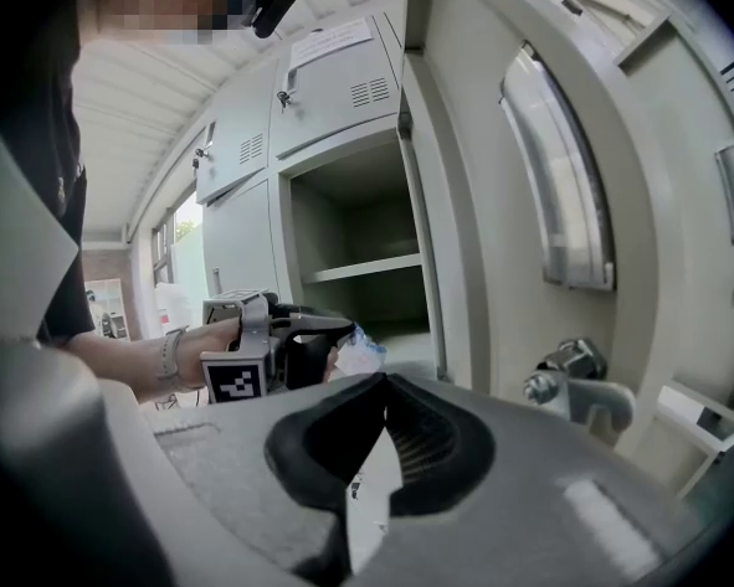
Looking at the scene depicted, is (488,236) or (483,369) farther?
(483,369)

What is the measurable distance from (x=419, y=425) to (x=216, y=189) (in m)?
0.585

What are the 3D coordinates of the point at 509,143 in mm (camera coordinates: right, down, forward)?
(70, -74, 61)

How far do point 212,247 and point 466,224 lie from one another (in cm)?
57.0

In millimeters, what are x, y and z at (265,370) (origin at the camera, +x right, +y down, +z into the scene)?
(-89, 67, 150)

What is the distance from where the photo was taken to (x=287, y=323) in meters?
0.217

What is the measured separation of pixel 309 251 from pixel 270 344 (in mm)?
336

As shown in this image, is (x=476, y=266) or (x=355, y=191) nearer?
(x=476, y=266)

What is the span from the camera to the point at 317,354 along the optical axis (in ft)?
0.737

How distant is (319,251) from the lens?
50.6 centimetres

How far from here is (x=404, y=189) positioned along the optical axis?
1.788 ft

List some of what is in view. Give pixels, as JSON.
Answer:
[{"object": "packet", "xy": [355, 356]}, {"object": "latch", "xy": [581, 380]}]

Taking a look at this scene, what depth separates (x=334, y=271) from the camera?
37.1 centimetres

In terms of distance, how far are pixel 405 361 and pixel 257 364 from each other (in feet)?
0.994

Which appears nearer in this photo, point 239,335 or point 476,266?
point 476,266

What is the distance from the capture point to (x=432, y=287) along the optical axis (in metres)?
0.263

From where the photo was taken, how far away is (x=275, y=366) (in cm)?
16.4

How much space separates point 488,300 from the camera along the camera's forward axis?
12.1 cm
